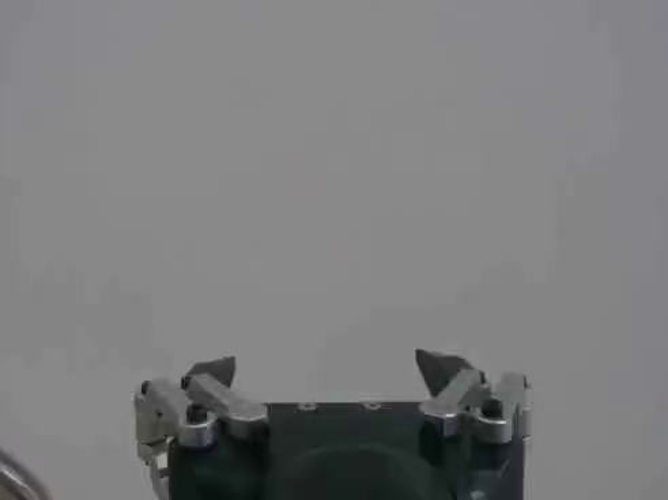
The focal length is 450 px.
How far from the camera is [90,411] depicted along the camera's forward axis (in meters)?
0.408

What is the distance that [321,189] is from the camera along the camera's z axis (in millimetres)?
441

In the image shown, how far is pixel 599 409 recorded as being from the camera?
45.5 cm

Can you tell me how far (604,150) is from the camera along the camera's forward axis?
478mm

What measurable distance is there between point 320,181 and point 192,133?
0.434ft

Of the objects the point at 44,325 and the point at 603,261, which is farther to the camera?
the point at 603,261

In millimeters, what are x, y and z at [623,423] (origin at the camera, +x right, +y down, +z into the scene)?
(286, 172, 450)

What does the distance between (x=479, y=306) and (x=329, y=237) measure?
17.0 centimetres

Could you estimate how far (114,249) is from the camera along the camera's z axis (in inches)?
16.25

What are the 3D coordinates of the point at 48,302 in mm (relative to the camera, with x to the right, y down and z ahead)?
(-273, 50, 404)

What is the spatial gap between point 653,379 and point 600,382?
0.049 metres

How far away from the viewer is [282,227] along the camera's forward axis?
1.429 ft

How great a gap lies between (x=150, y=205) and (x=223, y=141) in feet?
0.309

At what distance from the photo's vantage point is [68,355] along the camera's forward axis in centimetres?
40.6

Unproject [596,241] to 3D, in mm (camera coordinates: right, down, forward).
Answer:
(276, -9, 482)

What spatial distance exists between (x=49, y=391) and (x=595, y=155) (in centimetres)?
59.6

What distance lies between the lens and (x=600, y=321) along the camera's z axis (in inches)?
18.70

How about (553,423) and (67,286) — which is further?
(553,423)

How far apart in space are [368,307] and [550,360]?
201 millimetres

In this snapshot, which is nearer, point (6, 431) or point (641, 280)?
point (6, 431)

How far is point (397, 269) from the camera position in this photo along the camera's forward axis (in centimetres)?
45.1
